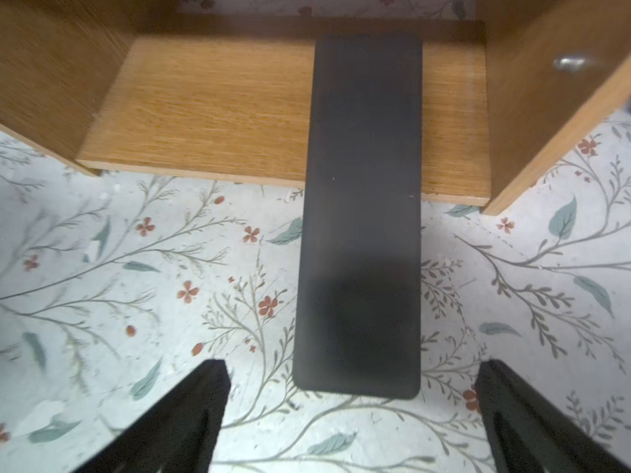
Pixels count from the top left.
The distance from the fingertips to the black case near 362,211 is 87mm.
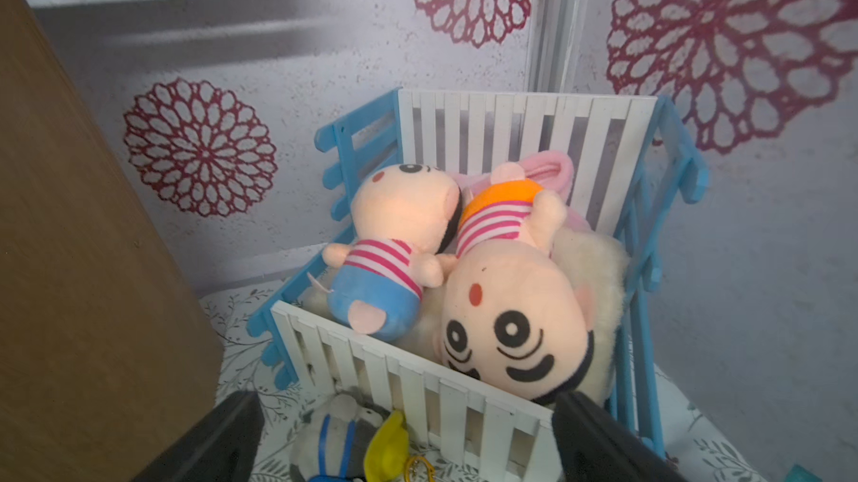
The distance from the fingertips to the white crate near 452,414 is 157mm.
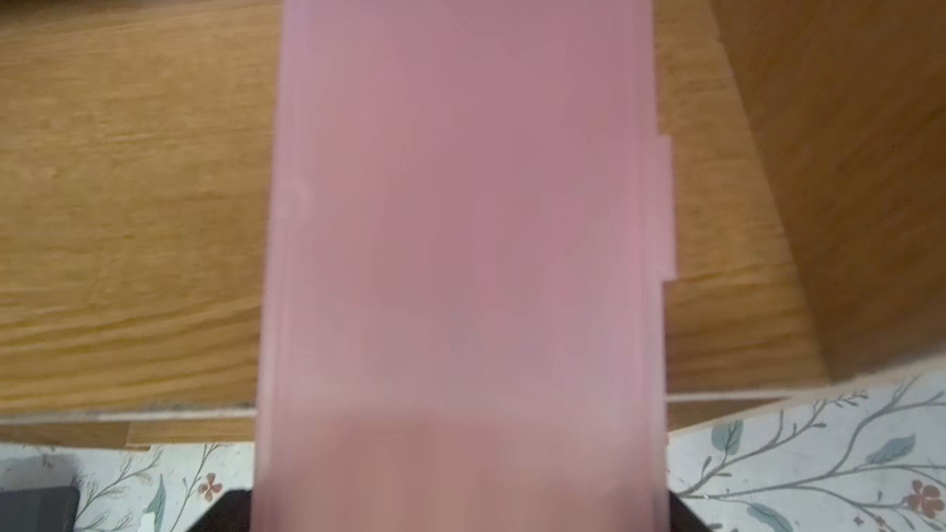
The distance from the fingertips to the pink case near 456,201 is 60mm.
